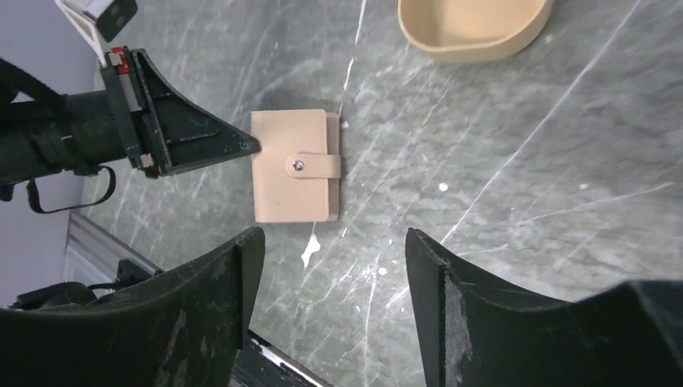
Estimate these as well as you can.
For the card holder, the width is 83 mm.
